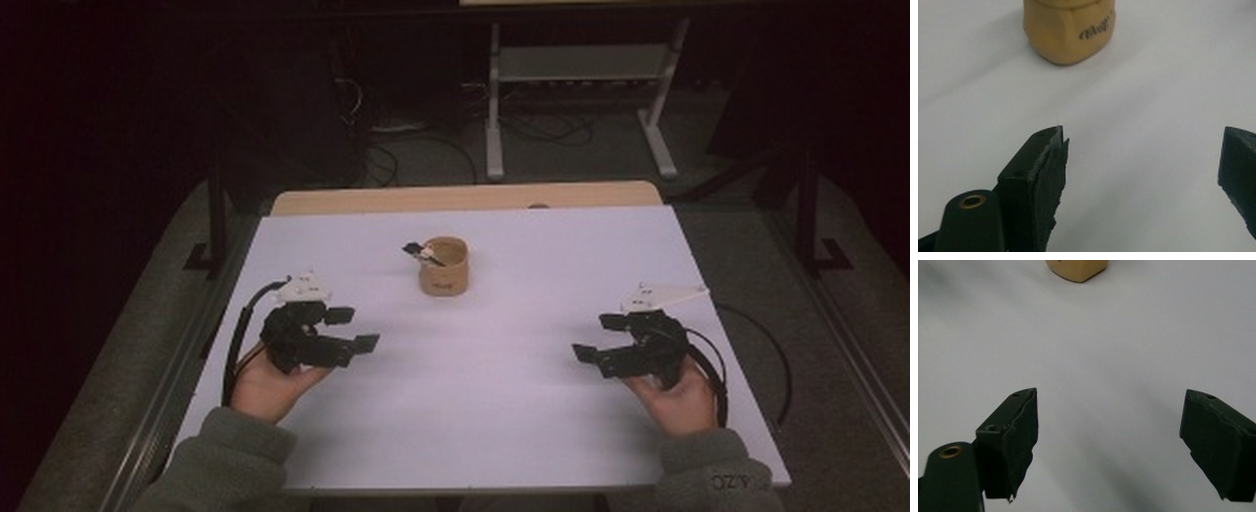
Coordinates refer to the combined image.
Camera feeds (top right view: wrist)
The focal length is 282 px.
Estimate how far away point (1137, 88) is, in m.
0.26
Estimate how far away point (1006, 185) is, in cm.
6.9
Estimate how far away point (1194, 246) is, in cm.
18.9
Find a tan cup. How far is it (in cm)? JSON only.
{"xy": [1068, 16], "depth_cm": 21.9}
